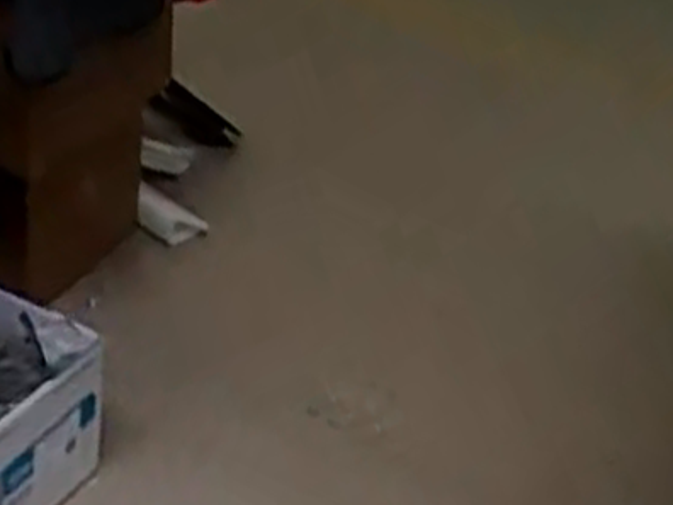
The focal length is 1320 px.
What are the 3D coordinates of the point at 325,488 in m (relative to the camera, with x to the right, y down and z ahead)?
(-0.016, 0.354, 1.981)

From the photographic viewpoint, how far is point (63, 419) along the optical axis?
6.003ft

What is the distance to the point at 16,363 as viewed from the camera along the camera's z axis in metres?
1.874

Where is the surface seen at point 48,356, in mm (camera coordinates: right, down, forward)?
(-390, 140, 1808)

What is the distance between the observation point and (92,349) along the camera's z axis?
1852mm

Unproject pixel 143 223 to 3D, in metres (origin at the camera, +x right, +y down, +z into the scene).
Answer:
(-0.365, -0.055, 2.511)

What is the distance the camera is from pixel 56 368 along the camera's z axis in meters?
1.797

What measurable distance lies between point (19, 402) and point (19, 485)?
5.11 inches

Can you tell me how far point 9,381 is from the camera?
1825 mm

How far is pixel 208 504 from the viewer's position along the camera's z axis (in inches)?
74.91

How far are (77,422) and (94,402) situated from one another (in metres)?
0.047

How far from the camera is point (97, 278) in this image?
2292 millimetres

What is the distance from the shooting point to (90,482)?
193.0 centimetres

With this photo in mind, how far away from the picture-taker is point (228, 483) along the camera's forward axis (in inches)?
76.04
